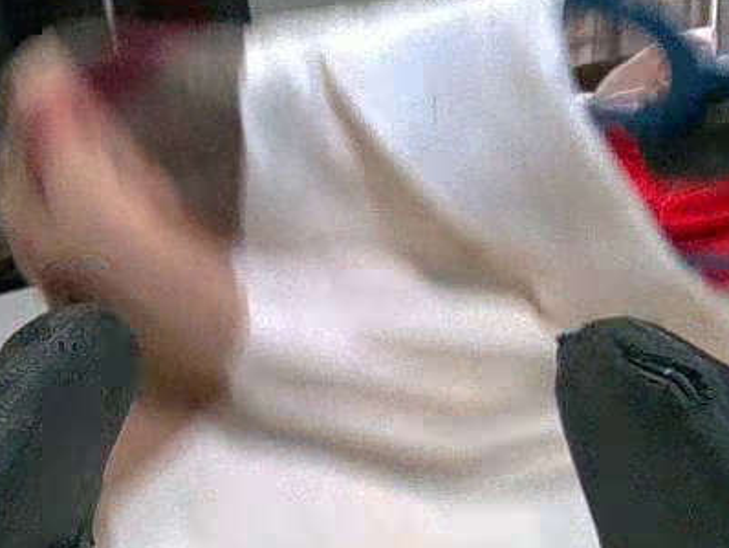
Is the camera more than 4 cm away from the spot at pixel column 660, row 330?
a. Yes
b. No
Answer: a. Yes
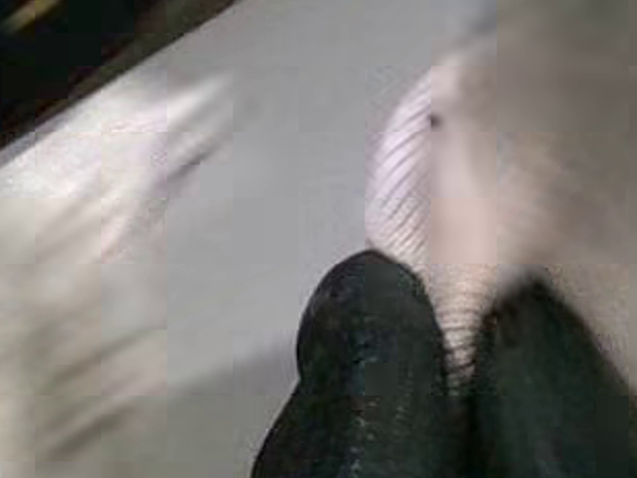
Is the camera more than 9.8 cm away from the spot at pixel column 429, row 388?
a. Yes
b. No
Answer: b. No
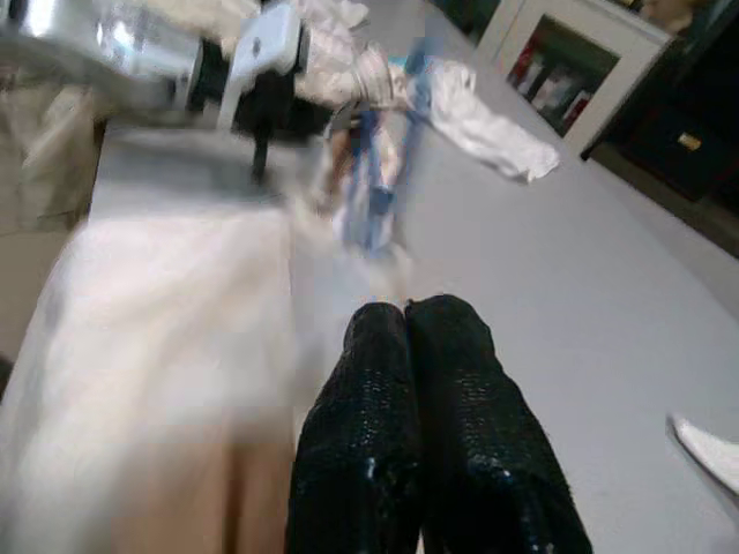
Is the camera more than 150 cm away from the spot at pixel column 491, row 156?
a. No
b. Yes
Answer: a. No
